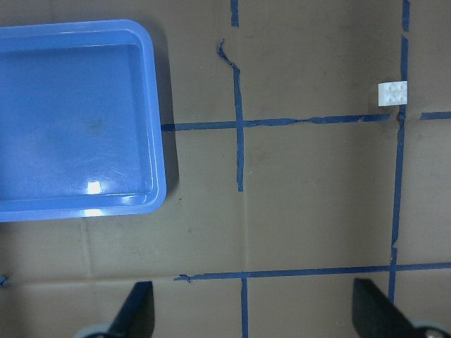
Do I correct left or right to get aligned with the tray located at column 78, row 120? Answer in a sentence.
Compared with the jaws, the tray located at column 78, row 120 is off to the left.
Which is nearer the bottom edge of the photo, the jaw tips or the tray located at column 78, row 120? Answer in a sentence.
The jaw tips are closer to the bottom edge than the tray located at column 78, row 120.
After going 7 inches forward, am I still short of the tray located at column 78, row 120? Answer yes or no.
Yes
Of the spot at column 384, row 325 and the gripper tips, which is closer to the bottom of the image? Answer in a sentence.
The spot at column 384, row 325 is nearer the bottom of the image than the gripper tips.
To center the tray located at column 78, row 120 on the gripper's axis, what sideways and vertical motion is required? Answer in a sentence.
It's 9.0 inches left and 3.7 inches up in the gripper's frame.
